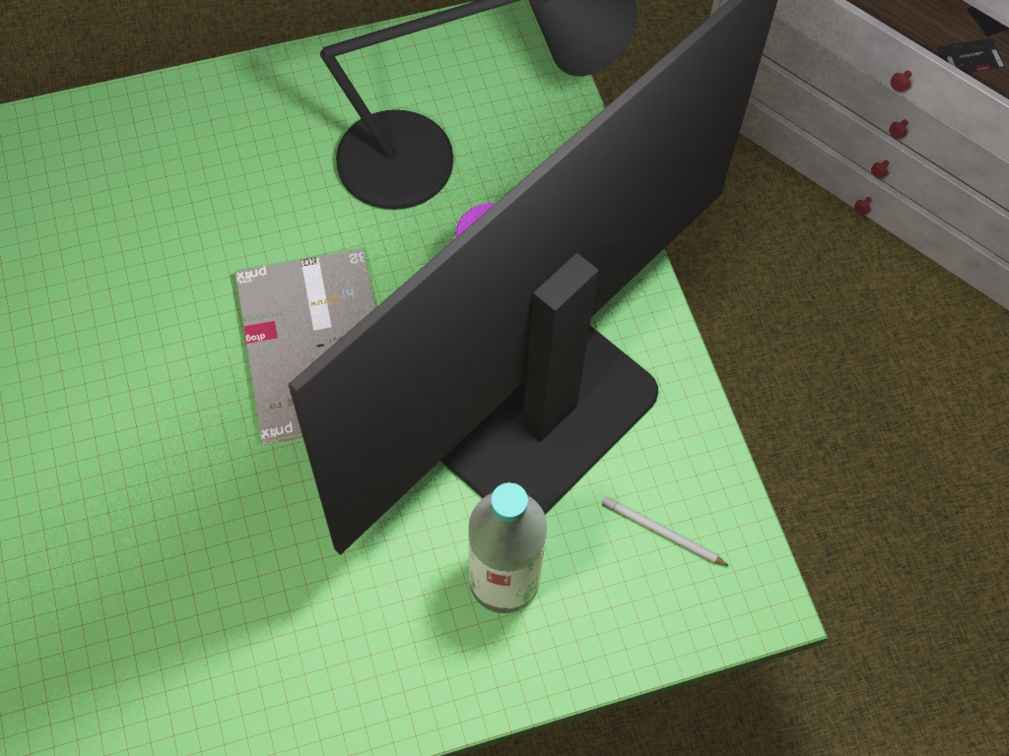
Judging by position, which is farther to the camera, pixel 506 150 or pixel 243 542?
pixel 506 150

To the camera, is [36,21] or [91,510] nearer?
[91,510]

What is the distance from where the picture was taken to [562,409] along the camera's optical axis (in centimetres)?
133.2

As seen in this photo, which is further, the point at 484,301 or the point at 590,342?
the point at 590,342

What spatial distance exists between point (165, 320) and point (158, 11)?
50.70 inches

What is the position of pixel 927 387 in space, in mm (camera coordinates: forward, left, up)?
(2178, -693, -15)

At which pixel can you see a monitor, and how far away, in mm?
(531, 302), 1133 mm

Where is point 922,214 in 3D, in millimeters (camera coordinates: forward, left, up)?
(2207, -694, 272)

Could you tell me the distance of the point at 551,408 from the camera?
1296 mm

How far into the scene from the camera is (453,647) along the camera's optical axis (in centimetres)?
126.3

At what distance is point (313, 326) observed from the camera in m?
1.400

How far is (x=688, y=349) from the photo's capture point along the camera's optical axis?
1412 millimetres

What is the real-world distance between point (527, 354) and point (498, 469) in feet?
0.538

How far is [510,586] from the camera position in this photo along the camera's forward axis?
1204 mm

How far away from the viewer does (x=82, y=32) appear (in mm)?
2474

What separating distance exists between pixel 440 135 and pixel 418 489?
1.395ft

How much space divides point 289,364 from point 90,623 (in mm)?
322

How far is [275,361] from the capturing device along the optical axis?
1381 millimetres
